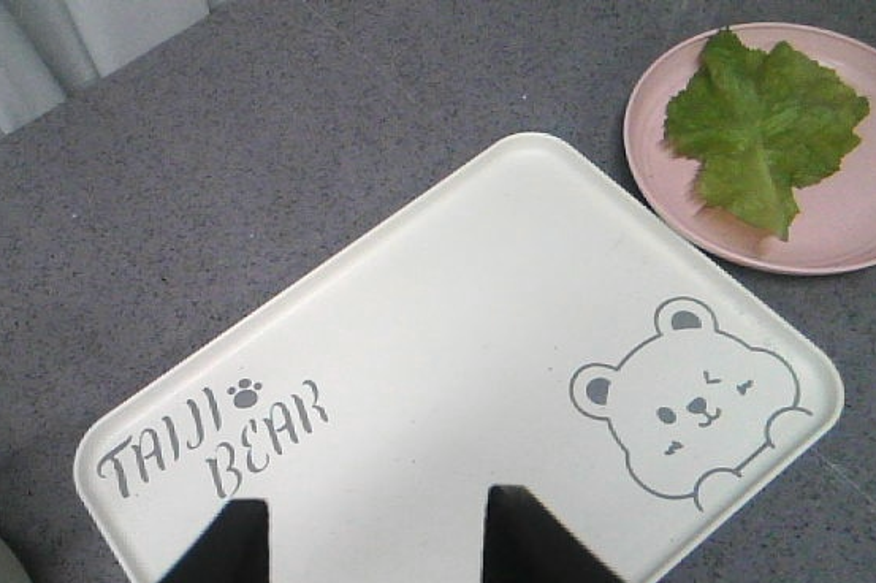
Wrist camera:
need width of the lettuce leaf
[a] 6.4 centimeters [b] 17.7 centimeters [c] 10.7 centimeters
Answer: c
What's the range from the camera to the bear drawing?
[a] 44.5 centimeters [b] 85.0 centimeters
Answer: a
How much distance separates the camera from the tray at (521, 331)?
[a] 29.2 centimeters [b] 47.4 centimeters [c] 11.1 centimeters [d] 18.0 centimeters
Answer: b
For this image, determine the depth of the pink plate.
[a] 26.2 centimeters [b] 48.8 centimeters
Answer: b
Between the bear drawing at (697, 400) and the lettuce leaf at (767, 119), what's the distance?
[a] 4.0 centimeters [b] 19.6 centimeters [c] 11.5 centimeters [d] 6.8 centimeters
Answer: b
